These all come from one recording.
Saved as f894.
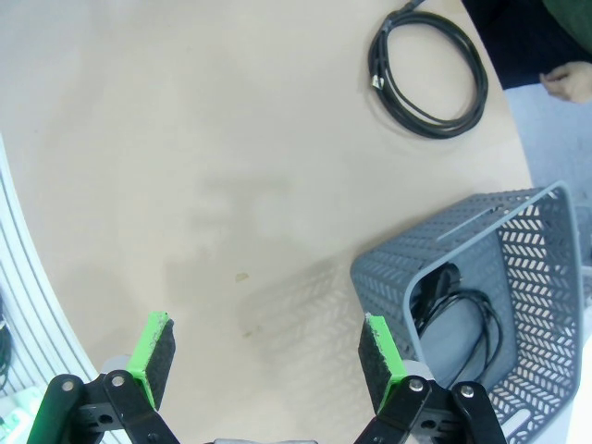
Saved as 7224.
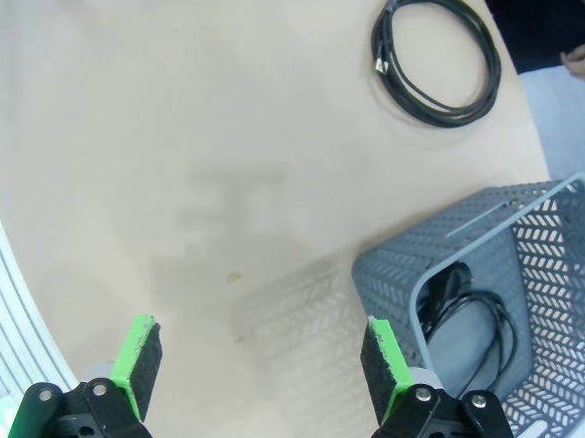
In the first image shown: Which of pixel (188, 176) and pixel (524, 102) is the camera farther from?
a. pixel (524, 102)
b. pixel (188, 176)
a
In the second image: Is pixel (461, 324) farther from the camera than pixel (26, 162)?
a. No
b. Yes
b
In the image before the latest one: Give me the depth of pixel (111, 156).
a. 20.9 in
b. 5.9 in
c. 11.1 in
c
